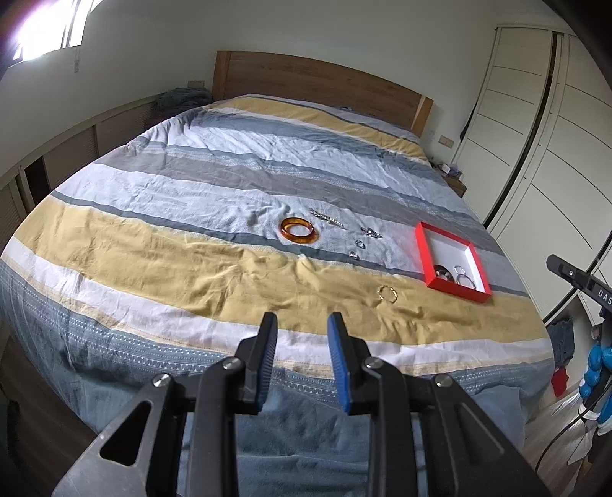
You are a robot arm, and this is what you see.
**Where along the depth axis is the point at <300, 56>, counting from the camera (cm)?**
135.1

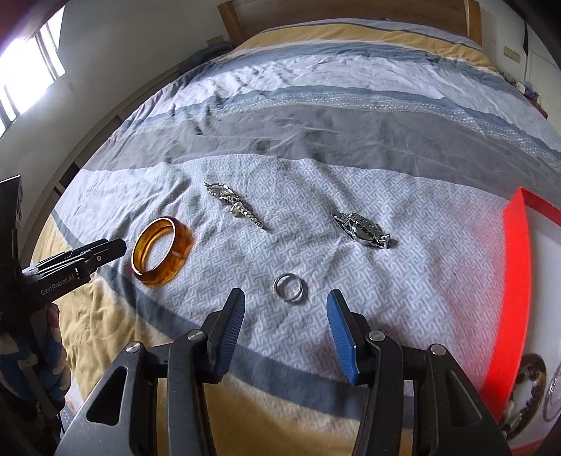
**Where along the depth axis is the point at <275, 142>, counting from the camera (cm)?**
23.8

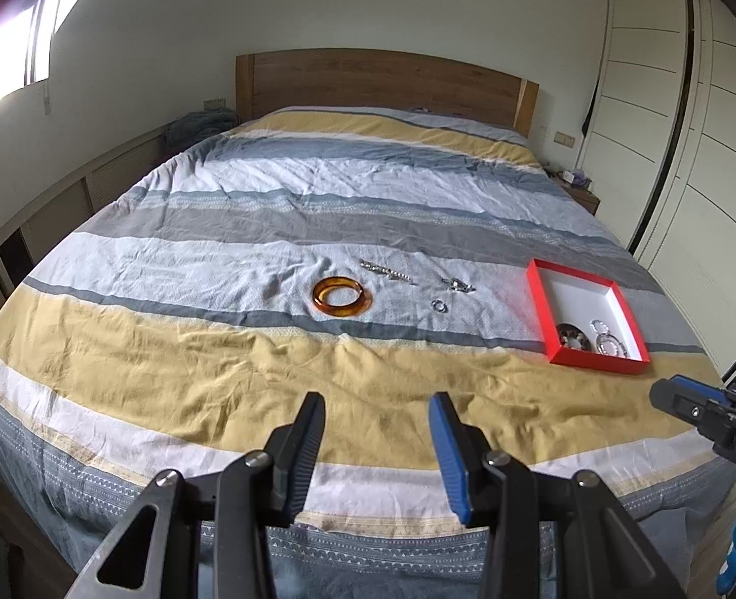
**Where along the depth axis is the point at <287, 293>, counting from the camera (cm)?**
43.7

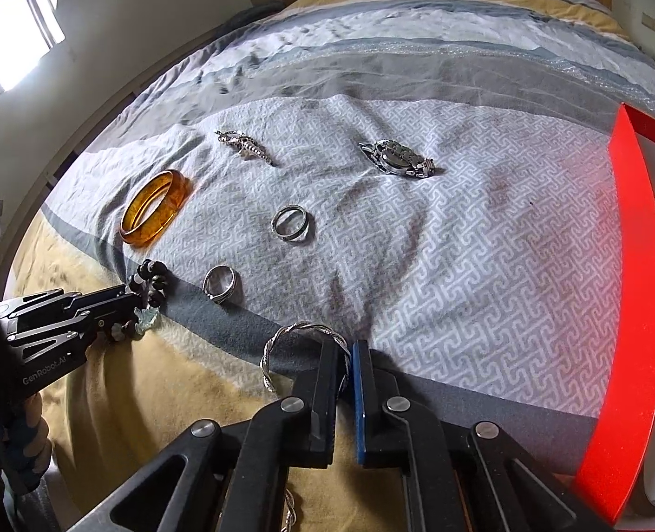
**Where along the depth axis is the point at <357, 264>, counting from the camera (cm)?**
12.5

